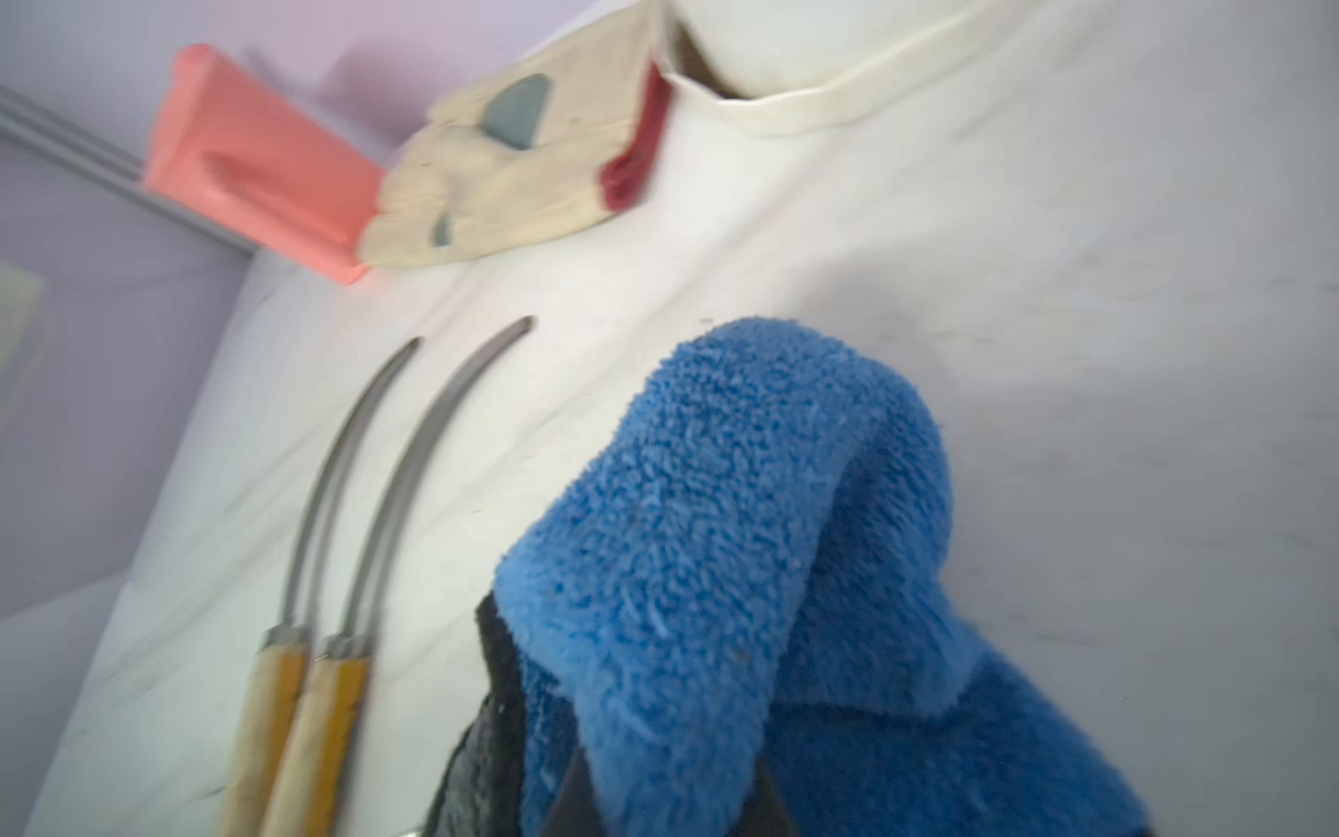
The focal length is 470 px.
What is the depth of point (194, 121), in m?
0.272
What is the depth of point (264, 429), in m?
0.388
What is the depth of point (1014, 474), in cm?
10.8
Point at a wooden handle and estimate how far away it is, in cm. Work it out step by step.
Location: (318, 704)
Endpoints: (289, 740), (344, 756)
Apparent span = sqrt((344 - 289)^2 + (756 - 740)^2) = 57 px
Actual span: about 2.2 cm
Distance from the camera = focal length * actual span / apparent span = 470 * 2.2 / 57 = 18.1 cm
